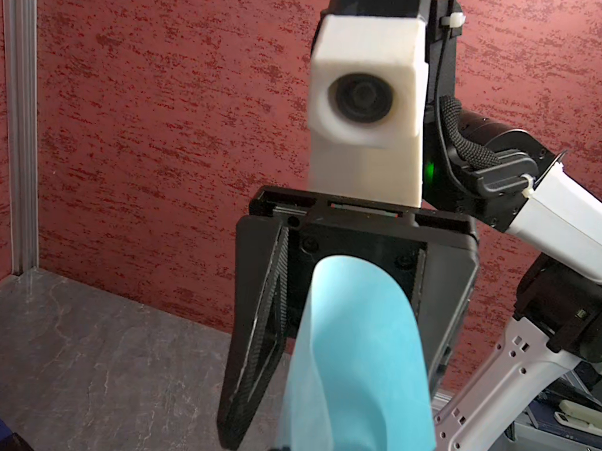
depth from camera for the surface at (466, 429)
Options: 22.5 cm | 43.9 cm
43.9 cm
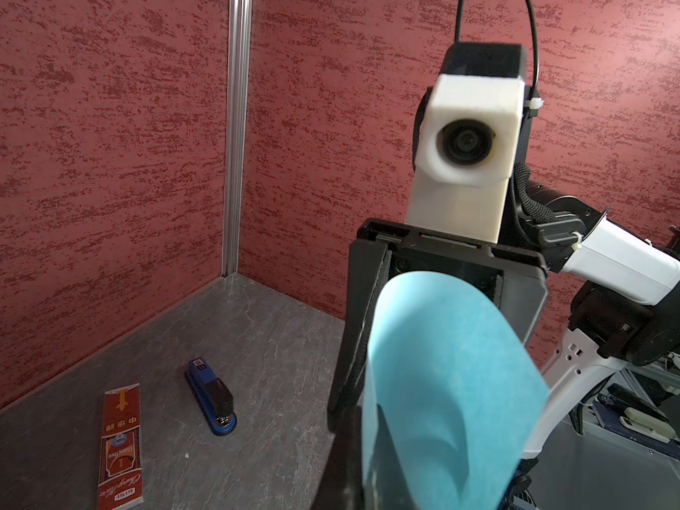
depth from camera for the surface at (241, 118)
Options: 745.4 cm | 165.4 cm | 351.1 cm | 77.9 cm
77.9 cm
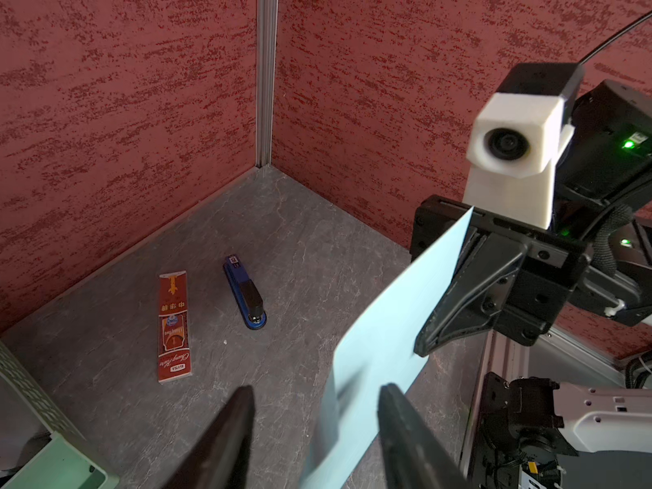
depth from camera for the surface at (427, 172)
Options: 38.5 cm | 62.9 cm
62.9 cm
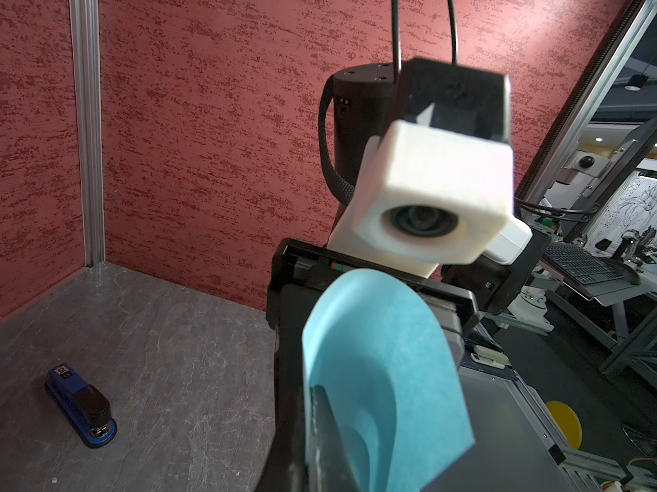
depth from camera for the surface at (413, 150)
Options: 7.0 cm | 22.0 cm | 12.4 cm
7.0 cm
